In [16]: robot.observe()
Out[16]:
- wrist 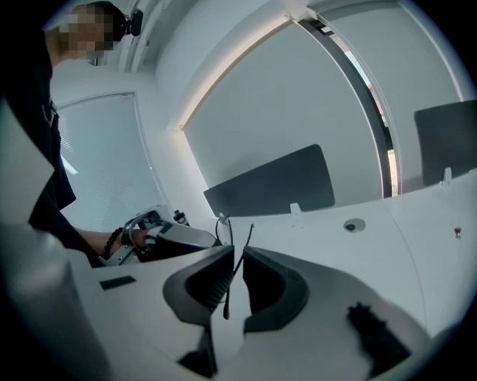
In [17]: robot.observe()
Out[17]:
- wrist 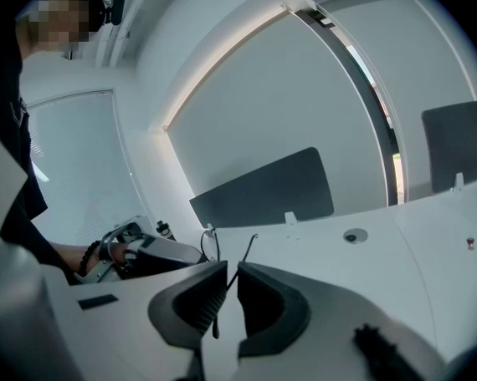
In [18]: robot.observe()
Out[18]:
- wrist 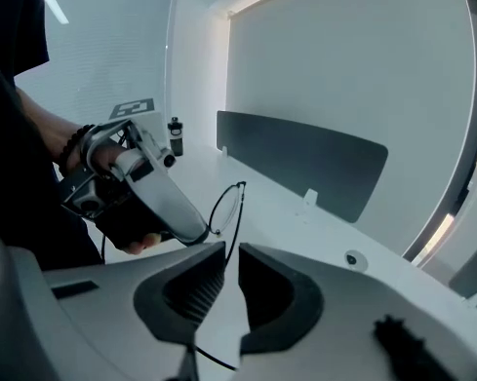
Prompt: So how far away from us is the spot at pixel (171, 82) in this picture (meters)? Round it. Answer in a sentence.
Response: That's 0.67 meters.

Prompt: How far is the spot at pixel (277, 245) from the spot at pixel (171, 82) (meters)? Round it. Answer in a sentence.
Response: It comes to 0.95 meters.

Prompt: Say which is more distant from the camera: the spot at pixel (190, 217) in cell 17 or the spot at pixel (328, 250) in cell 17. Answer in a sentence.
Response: The spot at pixel (190, 217) in cell 17 is the more distant one.

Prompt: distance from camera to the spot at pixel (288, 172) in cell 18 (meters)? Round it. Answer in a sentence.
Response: I'd say 0.50 meters.

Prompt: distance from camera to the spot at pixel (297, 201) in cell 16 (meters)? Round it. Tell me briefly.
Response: 0.42 meters from the camera.

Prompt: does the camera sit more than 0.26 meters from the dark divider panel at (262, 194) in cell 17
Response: yep

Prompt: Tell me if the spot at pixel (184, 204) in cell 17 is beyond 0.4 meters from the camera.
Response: yep

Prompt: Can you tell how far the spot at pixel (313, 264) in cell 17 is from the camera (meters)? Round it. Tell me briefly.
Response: Approximately 0.25 meters.

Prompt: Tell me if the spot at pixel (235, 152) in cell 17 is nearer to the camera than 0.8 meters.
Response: yep

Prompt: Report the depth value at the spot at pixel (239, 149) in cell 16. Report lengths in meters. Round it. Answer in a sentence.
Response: I'd estimate 0.65 meters.

